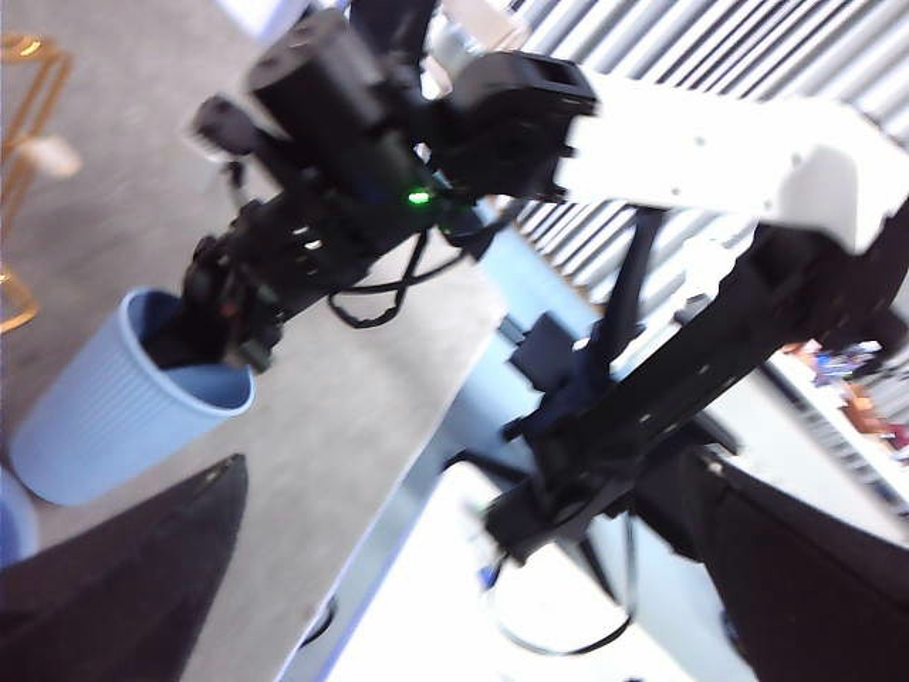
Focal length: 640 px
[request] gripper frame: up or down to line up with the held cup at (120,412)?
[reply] down
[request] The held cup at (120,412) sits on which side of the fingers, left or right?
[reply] left
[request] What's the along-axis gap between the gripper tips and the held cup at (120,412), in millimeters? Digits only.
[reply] 183
